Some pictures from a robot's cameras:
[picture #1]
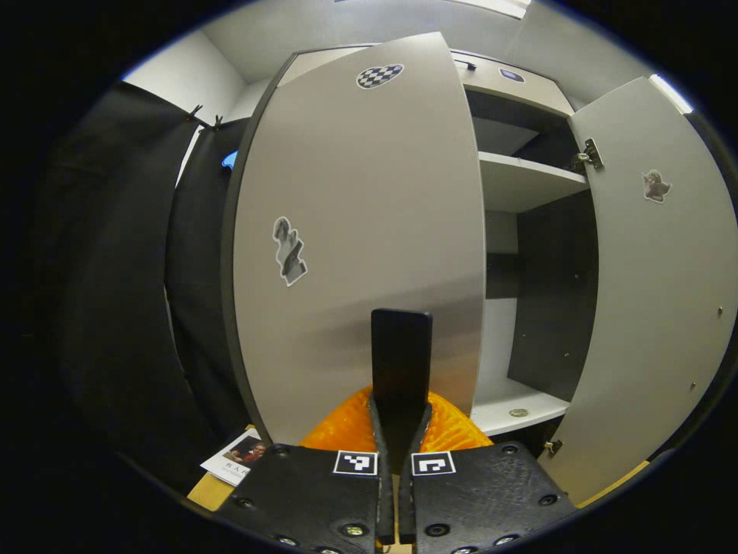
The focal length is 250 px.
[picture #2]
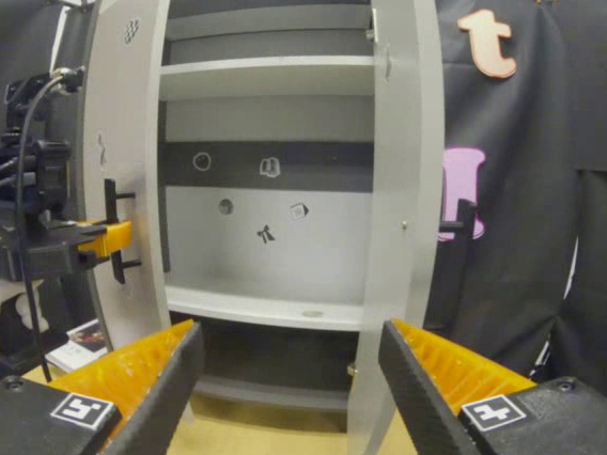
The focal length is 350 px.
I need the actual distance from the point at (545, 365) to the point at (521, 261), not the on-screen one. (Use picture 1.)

Just about 25.9cm.

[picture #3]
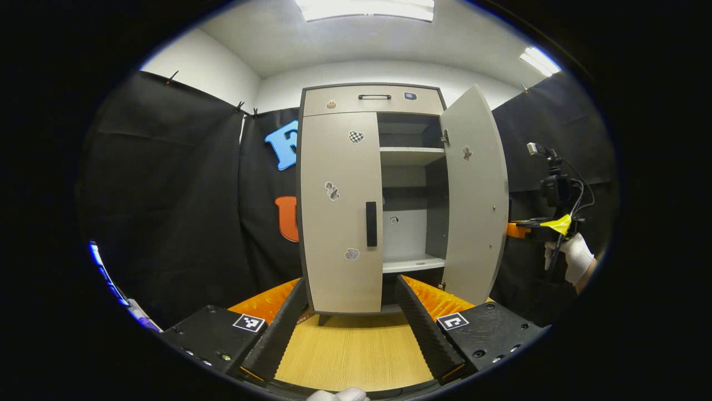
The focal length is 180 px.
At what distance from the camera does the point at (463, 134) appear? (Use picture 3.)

38.5cm, roughly.

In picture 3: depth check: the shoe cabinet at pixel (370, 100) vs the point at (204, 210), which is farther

The point at (204, 210) is deeper.

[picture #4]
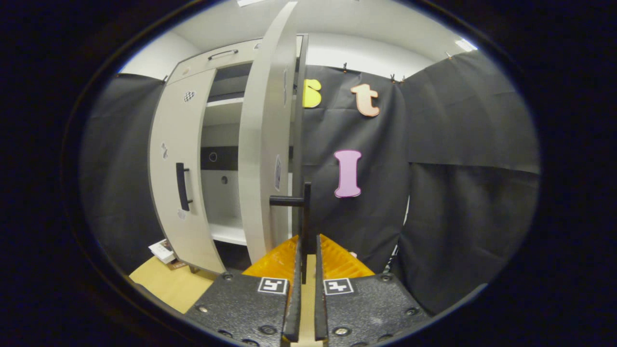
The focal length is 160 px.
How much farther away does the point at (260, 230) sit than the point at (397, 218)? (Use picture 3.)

About 17.0cm.

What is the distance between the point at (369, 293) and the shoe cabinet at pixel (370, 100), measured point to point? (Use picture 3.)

I'd say 75.2cm.

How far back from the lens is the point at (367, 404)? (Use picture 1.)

The camera is 11.9cm from the point at (367, 404).

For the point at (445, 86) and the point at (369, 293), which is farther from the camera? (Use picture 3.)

The more distant is the point at (445, 86).

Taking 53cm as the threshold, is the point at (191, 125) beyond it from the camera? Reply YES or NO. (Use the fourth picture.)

NO.

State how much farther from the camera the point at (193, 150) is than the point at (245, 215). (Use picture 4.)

By about 21.8cm.

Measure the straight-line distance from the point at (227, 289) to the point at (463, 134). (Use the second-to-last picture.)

I get 131.3cm.

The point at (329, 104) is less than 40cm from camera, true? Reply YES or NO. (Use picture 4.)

NO.

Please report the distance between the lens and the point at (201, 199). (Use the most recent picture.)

Depth: 35.4cm.

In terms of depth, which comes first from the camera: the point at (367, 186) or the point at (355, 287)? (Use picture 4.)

The point at (355, 287) is nearer.

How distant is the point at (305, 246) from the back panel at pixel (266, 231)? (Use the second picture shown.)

The distance is about 10.8cm.

